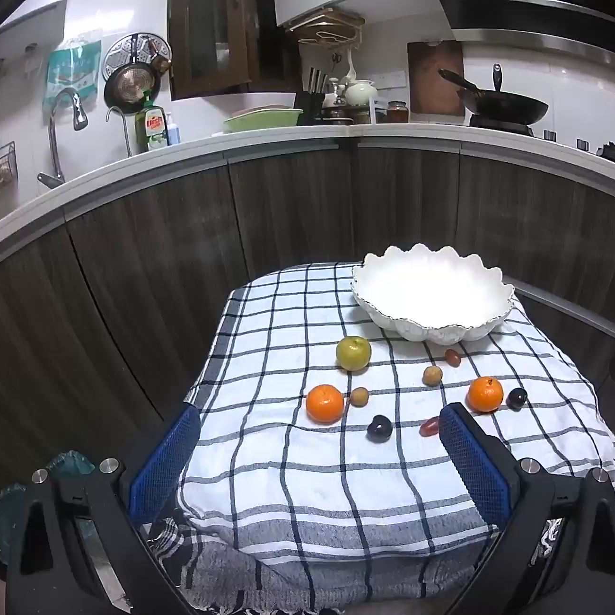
Operator: How far should the jaws open to grab the orange near x=323, y=400?
A) 72 mm B) 43 mm C) 122 mm D) 206 mm
Robot: B
Operator: Out of the wok near x=497, y=105 and the dark fruit near x=379, y=430, which one is the farther away?
A) the dark fruit B) the wok
Robot: B
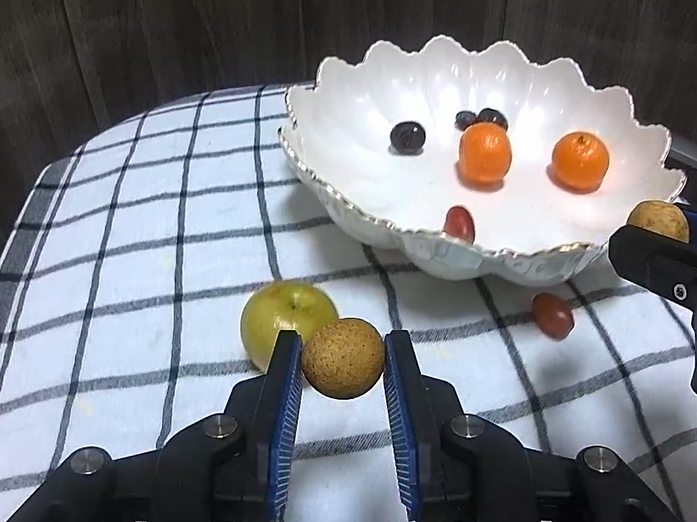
Operator: How far should the jaws open to grab the small tan fruit near x=345, y=353?
A) 22 mm B) 12 mm
Robot: A
Operator: Out of the small tan fruit near x=345, y=353 and the green apple, which one is the farther away?
A) the small tan fruit B) the green apple
Robot: B
